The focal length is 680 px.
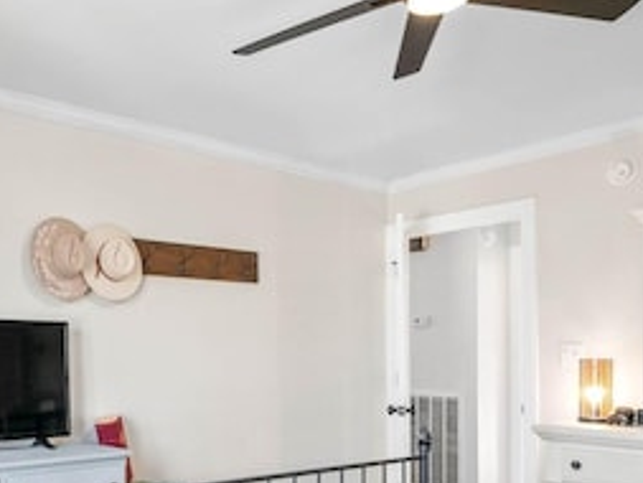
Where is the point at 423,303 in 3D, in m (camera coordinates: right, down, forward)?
(0.75, 0.54, 5.92)

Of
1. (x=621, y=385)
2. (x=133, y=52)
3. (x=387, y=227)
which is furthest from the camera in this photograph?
(x=387, y=227)

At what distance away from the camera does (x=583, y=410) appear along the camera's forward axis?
3.96 meters

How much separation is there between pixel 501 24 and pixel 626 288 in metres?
1.78

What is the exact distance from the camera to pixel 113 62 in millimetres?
2827

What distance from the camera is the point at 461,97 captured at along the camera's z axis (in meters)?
3.61

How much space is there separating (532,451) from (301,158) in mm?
2149

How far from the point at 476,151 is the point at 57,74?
255cm

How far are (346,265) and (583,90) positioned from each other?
5.26 ft

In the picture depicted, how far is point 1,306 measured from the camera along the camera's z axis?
9.25 ft

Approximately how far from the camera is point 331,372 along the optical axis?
4.40 m

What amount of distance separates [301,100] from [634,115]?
172 cm

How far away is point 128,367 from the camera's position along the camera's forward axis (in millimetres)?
3281

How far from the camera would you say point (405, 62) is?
2.42m

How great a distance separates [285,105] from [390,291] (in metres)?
1.67

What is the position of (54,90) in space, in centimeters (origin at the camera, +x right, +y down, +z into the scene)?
(-122, -70, 302)

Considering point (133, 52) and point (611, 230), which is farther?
point (611, 230)

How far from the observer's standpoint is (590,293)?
4145 millimetres

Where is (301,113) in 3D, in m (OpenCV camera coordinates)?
(-0.14, -0.62, 3.61)

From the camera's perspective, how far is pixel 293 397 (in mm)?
4130

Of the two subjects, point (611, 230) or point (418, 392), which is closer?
point (611, 230)

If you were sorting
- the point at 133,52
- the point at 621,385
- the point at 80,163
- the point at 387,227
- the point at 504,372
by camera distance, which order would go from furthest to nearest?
the point at 504,372 → the point at 387,227 → the point at 621,385 → the point at 80,163 → the point at 133,52

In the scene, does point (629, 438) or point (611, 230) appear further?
point (611, 230)
